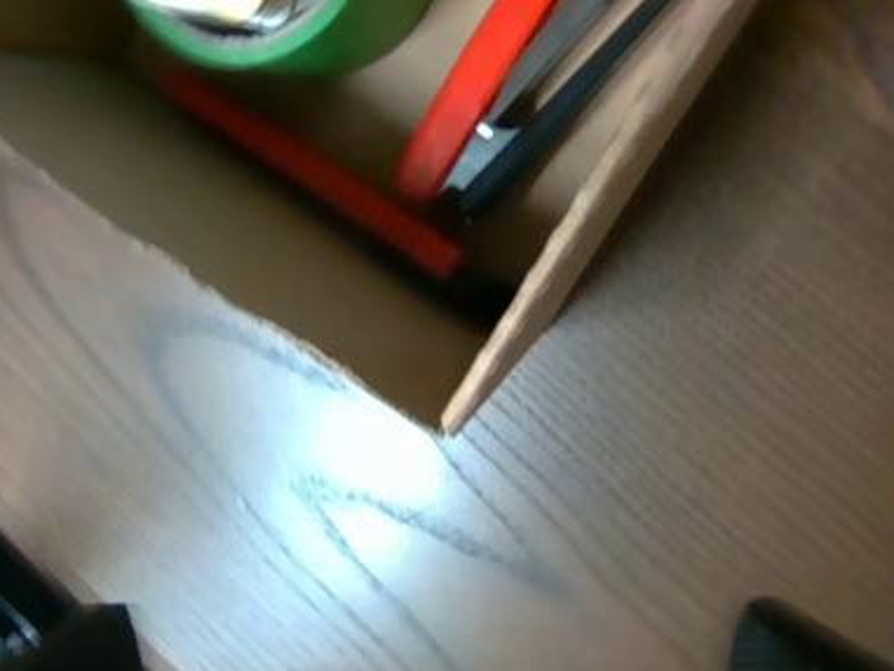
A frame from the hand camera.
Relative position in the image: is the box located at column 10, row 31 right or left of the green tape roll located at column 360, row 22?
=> Left.
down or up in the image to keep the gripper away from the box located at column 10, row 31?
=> Down.
